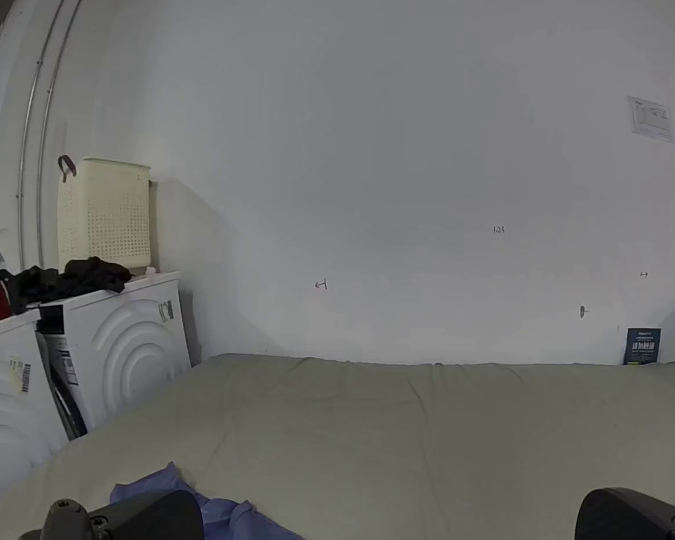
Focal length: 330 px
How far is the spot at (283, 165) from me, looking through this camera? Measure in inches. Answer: 50.0 inches
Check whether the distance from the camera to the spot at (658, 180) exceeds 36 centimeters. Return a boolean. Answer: true
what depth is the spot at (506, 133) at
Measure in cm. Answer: 102.7 centimeters
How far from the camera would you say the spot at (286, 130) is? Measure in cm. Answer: 125.4 centimeters
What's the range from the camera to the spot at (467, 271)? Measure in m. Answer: 1.102 meters
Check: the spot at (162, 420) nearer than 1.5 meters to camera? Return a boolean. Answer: true
